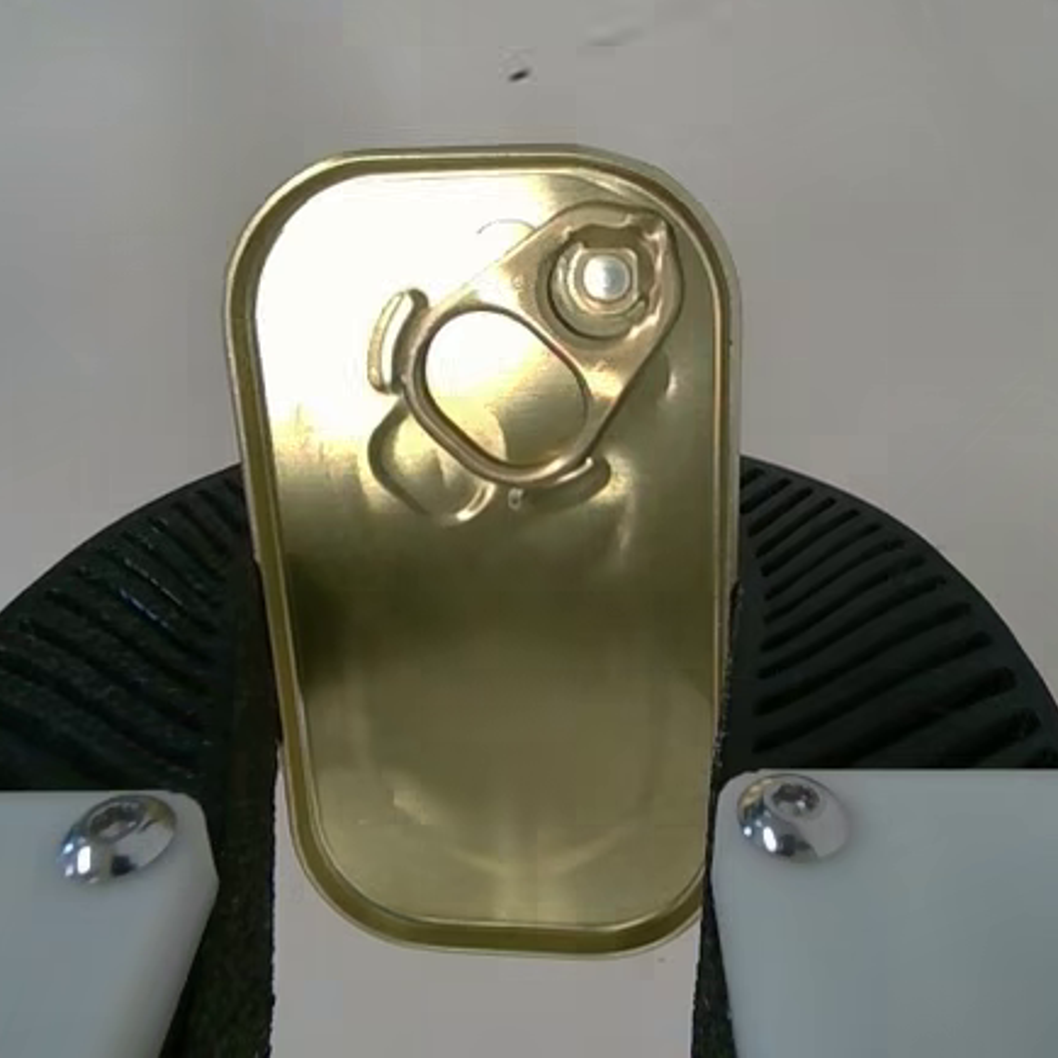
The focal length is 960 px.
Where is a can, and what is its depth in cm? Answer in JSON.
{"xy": [487, 375], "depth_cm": 9.4}
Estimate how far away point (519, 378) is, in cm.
9.4
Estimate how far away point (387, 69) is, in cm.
36.9
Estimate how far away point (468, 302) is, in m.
0.093
